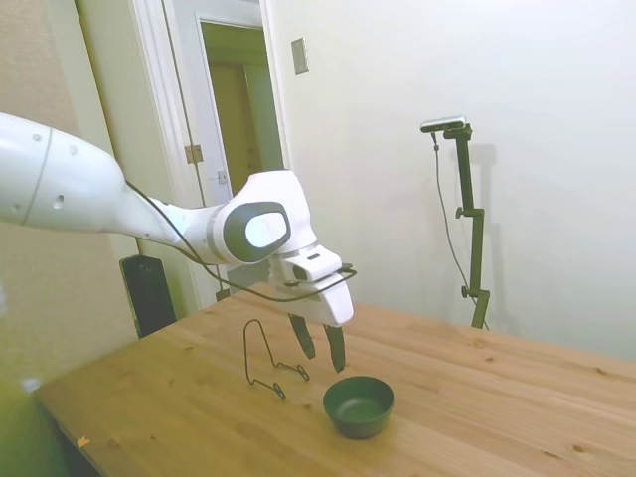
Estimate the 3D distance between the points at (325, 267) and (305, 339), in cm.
19.6
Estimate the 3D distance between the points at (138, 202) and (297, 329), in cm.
35.4
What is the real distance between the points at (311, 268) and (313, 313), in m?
0.095
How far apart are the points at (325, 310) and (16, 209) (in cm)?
40.7
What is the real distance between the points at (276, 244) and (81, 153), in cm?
26.7
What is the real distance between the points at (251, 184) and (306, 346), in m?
0.321
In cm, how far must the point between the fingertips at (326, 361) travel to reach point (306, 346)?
4.8
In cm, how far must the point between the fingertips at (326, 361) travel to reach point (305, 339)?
5.5
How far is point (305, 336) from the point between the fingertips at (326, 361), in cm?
5.9
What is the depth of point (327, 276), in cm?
60.7
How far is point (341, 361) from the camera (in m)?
0.663
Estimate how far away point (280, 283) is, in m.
0.713
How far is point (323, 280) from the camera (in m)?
0.599
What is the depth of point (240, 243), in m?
0.545
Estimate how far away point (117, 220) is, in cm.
48.1
